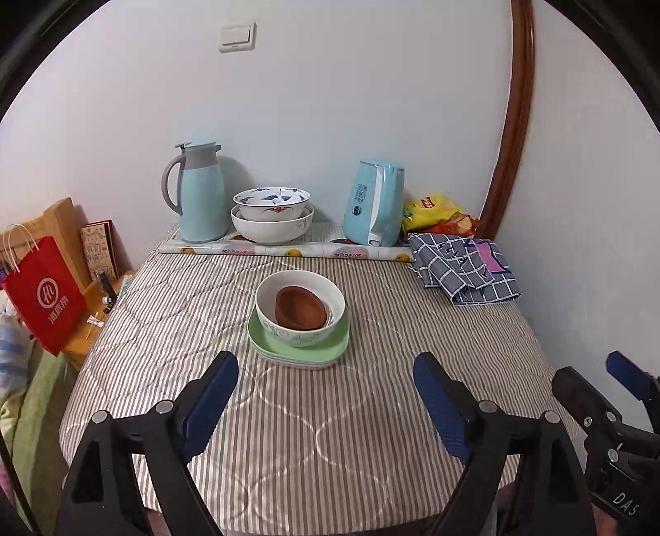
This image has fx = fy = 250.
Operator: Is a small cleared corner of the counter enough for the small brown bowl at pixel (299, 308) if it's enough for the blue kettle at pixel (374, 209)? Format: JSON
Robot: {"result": "yes"}
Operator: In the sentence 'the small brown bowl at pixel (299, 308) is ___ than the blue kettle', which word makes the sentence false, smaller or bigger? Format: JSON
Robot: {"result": "bigger"}
